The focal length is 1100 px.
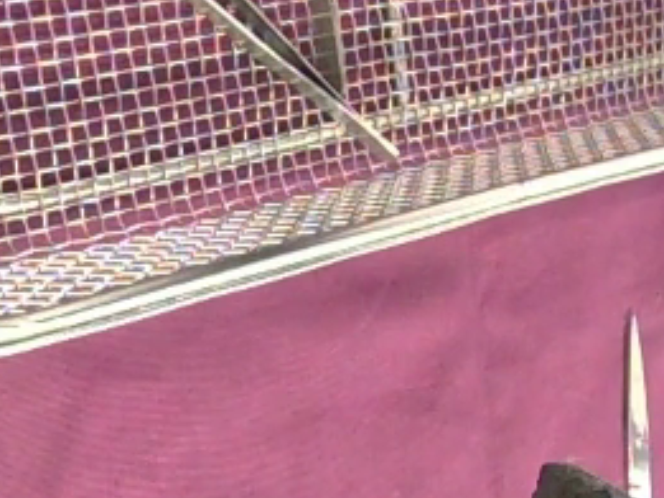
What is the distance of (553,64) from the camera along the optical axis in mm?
367

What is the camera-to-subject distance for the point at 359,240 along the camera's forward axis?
244 millimetres

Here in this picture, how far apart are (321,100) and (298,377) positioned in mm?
79

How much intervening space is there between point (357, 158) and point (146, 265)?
10.2cm

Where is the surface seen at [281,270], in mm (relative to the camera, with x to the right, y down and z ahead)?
(-11, 5, 231)

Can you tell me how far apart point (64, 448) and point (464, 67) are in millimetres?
167

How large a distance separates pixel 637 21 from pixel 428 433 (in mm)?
158

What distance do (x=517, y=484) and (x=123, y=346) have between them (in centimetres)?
15.9

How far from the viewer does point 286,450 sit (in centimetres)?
31.7

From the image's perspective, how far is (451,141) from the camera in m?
0.34

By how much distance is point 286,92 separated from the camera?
30.6cm

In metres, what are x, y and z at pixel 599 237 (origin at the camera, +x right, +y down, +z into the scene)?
(0.090, -0.003, 0.388)

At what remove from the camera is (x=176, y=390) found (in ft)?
0.97

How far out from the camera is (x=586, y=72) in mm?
376

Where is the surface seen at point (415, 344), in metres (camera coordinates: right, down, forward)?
(0.025, 0.030, 0.343)

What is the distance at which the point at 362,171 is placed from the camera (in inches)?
12.67

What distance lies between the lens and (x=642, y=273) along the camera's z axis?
0.40 metres
